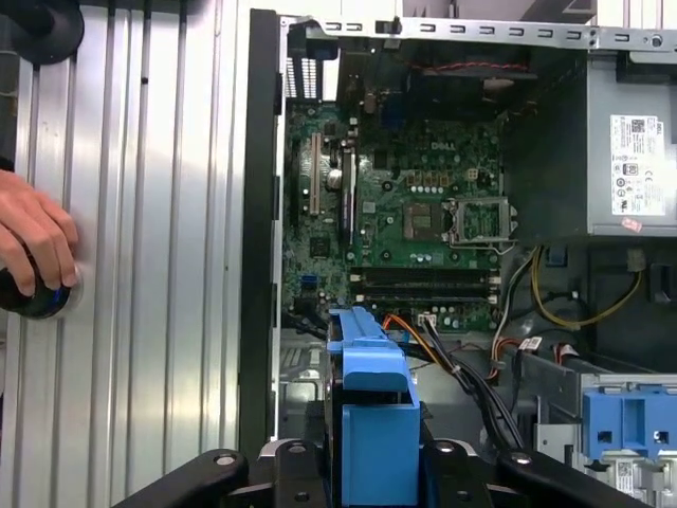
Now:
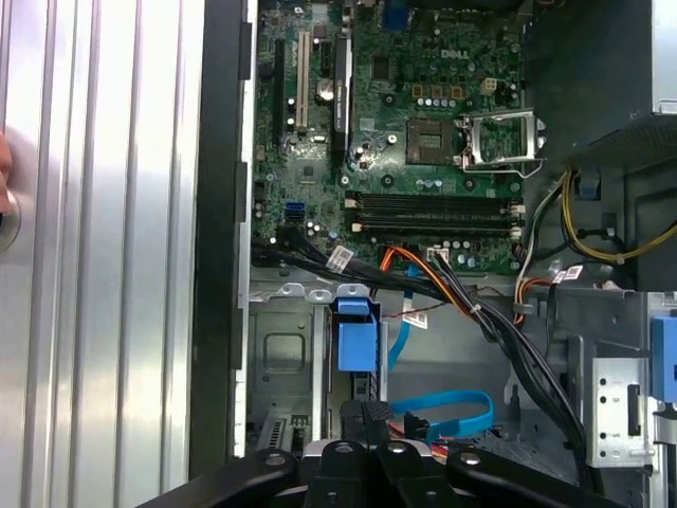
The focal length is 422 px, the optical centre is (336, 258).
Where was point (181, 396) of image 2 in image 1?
[215, 432]
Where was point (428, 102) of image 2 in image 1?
[420, 189]
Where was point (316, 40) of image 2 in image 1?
[327, 139]
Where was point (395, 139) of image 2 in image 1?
[392, 220]
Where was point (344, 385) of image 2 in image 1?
hidden
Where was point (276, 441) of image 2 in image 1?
hidden
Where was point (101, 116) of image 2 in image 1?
[147, 200]
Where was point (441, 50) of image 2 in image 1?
[431, 142]
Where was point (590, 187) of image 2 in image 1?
[559, 255]
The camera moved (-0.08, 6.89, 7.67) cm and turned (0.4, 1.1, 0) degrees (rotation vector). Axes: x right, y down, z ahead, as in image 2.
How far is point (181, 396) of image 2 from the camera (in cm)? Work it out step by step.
Match in image 1: (215, 432)
Lens distortion: small
With the camera's turn undone = (215, 432) rotated by (-0.4, -1.1, 0) degrees = (206, 436)
Disparity in y = 436 - 396 = 40 px
Pixels from centre = 436 - 258 = 178 px
Depth = (focal length * move down - pixels from centre * move ahead) / disparity = (422 * 6.89 - 178 * 7.67) / 40 = (2907.58 - 1365.26) / 40 = 1542.32 / 40 = 38.6 cm
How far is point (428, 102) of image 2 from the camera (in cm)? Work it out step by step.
Match in image 1: (420, 189)
Lens distortion: small
With the camera's turn undone = (420, 189) rotated by (-0.4, -1.1, 0) degrees = (412, 192)
Disparity in y = 192 - 102 = 90 px
Pixels from centre = 192 - 258 = -66 px
Depth = (focal length * move down - pixels from centre * move ahead) / disparity = (422 * 6.89 - (-66) * 7.67) / 90 = (2907.58 - (-506.22)) / 90 = 3413.8 / 90 = 37.9 cm
